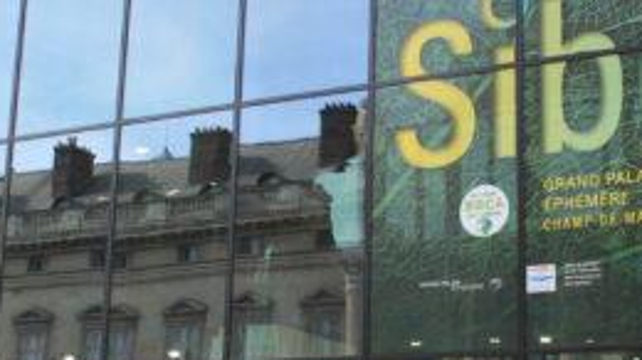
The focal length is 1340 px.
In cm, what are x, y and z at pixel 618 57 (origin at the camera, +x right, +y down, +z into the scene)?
(320, -131, 1440)

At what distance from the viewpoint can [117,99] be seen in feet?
58.8

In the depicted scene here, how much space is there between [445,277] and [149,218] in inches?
171

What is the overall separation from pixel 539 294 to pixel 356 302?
87.2 inches

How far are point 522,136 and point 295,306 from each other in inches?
132

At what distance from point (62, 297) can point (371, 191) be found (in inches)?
188

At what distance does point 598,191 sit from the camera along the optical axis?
46.4ft

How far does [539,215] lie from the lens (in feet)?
47.3

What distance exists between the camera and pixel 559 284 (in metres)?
14.1

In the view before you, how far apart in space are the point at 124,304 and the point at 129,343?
0.52m

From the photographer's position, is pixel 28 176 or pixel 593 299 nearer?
pixel 593 299

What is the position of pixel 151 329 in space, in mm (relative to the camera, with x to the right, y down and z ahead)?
(-2119, 1873, 16717)

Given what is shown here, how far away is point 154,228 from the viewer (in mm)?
17153

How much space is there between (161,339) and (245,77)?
11.3 feet

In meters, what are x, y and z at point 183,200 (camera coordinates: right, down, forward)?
(-1.74, 0.27, 16.99)

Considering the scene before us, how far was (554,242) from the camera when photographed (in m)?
14.3

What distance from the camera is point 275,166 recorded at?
16.4m

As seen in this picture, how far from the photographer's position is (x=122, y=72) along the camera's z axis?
17.9 m

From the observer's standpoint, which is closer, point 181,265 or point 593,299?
point 593,299

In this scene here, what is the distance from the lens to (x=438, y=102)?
15.4m
